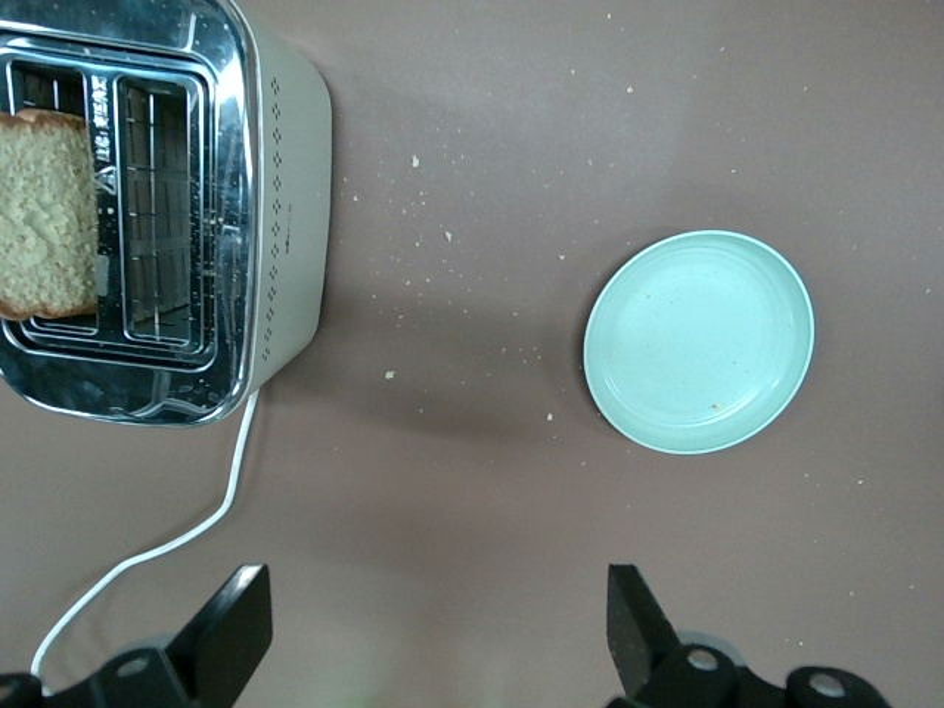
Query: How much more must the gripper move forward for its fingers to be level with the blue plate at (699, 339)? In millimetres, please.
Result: 347 mm
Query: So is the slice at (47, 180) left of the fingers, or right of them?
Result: left
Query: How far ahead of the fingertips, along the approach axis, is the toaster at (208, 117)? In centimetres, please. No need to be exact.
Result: 14 cm
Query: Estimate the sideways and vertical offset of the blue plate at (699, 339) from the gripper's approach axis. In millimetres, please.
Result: 207 mm to the right, 50 mm up
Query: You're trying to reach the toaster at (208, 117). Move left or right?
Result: left
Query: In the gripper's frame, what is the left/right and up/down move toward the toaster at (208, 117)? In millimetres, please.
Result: 126 mm to the left, 174 mm up
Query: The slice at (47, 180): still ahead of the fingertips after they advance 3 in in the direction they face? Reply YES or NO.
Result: YES
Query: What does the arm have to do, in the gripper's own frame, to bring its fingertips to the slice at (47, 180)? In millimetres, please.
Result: 211 mm to the left, 143 mm up, 140 mm forward
